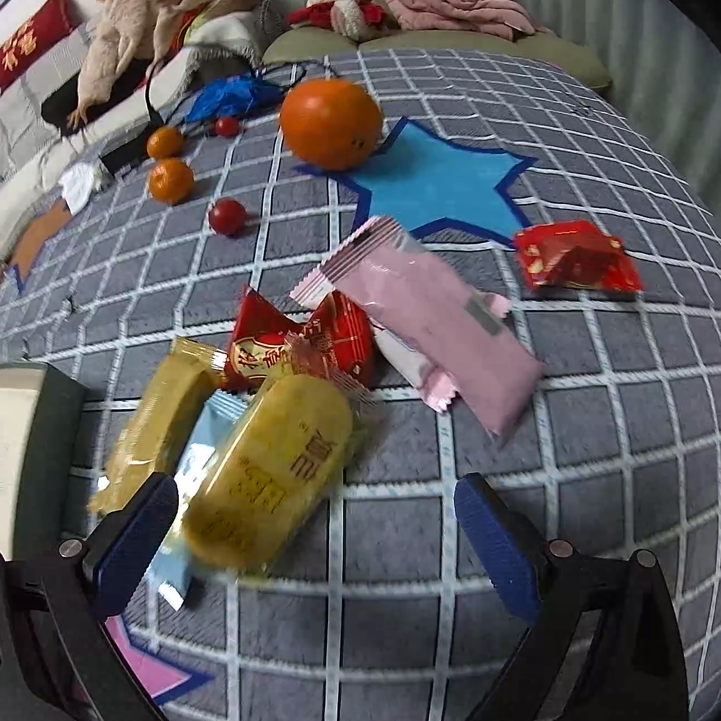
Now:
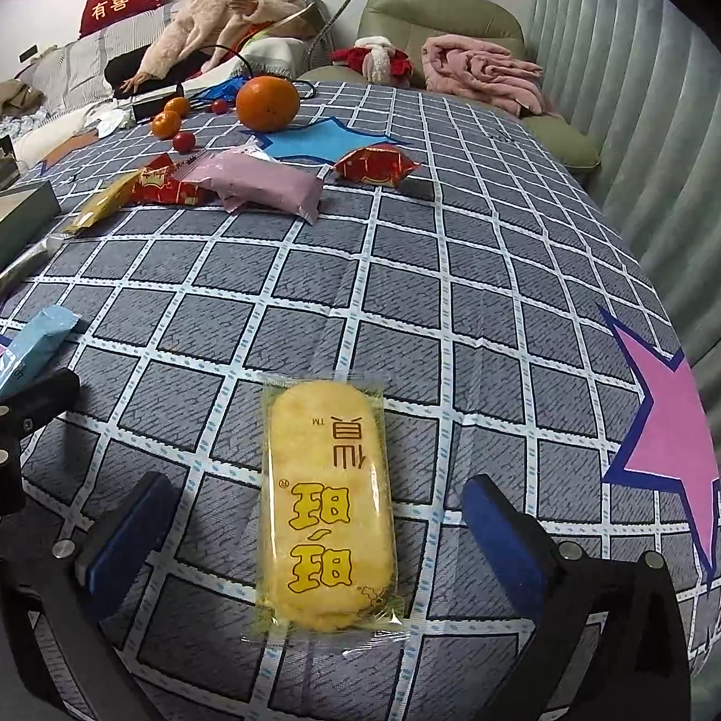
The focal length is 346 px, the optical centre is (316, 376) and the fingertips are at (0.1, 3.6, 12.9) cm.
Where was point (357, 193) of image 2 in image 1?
[565, 311]
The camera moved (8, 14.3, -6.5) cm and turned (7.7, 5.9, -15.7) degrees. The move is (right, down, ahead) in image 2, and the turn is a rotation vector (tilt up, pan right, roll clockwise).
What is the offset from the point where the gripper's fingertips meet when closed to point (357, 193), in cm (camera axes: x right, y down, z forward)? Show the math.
In image 1: (565, 311)
Lens distortion: too large to triangulate
Depth ≈ 20.8 cm
Right of the camera ≈ 2.8 cm
Down from the camera ≈ -12.3 cm
Offset = (right, down, depth) − fingertips = (2.8, -12.3, 20.8) − (0.1, 3.6, 12.9) = (2.7, -15.9, 7.9) cm
If I closed now, would that point be between the fingertips? no
